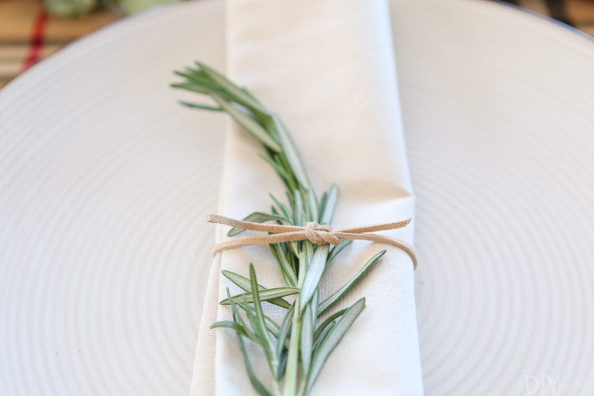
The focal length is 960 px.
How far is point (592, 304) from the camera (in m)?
0.350
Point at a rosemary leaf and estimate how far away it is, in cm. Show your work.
Location: (334, 340)
Edges: (306, 387), (362, 298)
Size in the image = sqrt((362 - 306)^2 + (387 - 298)^2) = 105 px
Real size ≈ 3.6 cm
Depth = focal length * real size / size in the image = 960 * 3.6 / 105 = 32.9 cm
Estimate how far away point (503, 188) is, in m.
0.394
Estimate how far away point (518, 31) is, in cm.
45.7
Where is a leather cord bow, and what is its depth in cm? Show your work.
Location: (310, 233)
Edges: (206, 220), (413, 248)
Size in the image = sqrt((413 - 206)^2 + (248 - 220)^2) = 209 px
Real size ≈ 7.6 cm
Depth = focal length * real size / size in the image = 960 * 7.6 / 209 = 34.9 cm
